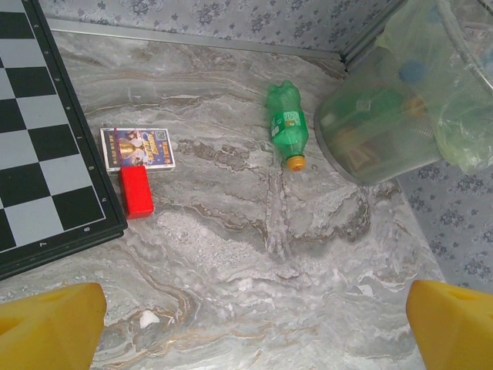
Question: I want the one farther from the camera, the red block @ 134,181 or the chessboard @ 60,210. Return JSON.
Answer: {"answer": "red block"}

Question: How far should the jaws open to grab the green soda bottle @ 286,117? Give it in millimeters. Return JSON.
Answer: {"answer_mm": 60}

Question: Report the longest visible dimension of the green soda bottle @ 286,117. Give it in millimeters. Return JSON.
Answer: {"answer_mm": 154}

Question: What's the overall length of the red block @ 134,181? Give it in millimeters. Return JSON.
Answer: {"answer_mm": 63}

Question: How wide do my fingers need to spread to hold the red block @ 134,181? Give it in millimeters. Return JSON.
Answer: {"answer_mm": 31}

Question: I want to know how far the red block @ 134,181 is from the chessboard @ 60,210. Give it in millimeters. Return JSON.
Answer: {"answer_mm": 85}

Question: The green soda bottle @ 286,117 — depth? Give it in millimeters. Return JSON.
Answer: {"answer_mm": 502}

